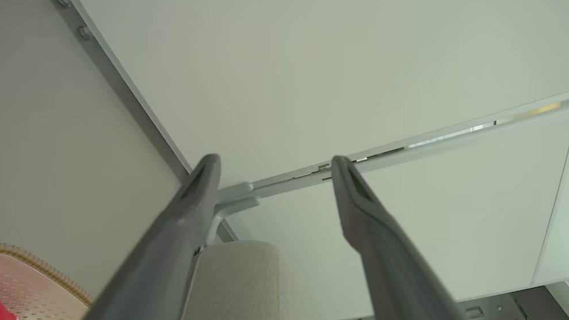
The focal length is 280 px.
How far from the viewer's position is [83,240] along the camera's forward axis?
551 millimetres

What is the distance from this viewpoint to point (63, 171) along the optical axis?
54.6cm

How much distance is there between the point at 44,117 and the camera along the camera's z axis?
1.753 feet

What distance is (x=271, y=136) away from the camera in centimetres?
82.8

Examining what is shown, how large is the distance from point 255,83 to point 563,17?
0.749 m

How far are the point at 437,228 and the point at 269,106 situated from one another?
793 millimetres

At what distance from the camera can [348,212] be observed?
91mm

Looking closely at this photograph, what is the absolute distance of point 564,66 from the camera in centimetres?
72.1

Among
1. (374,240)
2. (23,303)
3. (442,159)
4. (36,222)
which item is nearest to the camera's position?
(374,240)

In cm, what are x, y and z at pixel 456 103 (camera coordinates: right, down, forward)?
(47.0, -15.6, 78.0)

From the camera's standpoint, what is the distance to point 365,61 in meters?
0.703

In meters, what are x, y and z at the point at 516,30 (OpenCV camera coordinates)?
(0.551, -0.309, 0.663)

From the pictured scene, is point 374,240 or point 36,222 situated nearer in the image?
point 374,240

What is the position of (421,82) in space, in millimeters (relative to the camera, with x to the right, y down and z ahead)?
(356, -204, 740)

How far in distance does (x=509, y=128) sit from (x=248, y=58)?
0.772 m

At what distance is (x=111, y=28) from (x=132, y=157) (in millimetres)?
336

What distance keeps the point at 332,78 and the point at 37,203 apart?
696 millimetres

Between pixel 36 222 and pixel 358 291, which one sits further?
pixel 358 291

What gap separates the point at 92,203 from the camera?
1.953 feet

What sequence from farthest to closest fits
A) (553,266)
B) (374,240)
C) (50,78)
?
(553,266)
(50,78)
(374,240)

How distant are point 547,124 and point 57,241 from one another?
4.169 feet

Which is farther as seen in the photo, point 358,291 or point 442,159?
point 358,291

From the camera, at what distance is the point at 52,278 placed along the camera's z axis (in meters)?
0.349
